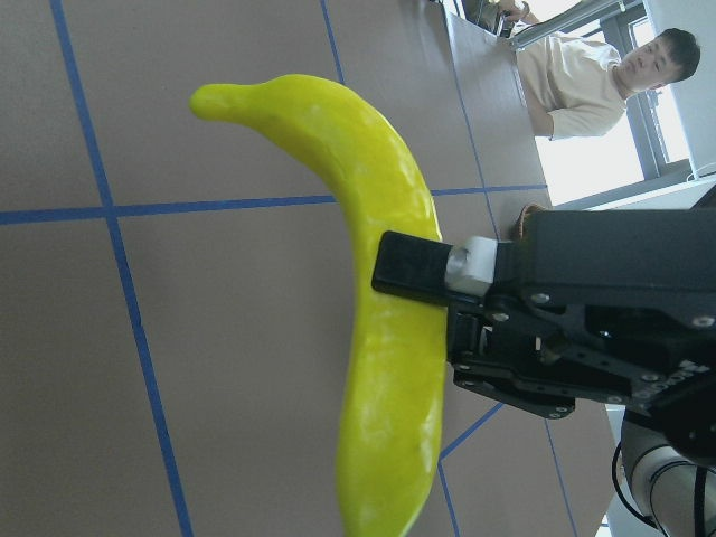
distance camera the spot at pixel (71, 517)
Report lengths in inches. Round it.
15 in.
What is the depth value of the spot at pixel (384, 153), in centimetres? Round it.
24 cm.
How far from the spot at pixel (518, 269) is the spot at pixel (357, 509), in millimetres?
115 mm.
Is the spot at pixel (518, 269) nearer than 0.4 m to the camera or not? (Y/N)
Y.
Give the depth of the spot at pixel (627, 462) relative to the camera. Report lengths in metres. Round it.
0.52 m.
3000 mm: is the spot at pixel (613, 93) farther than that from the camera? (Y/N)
N.
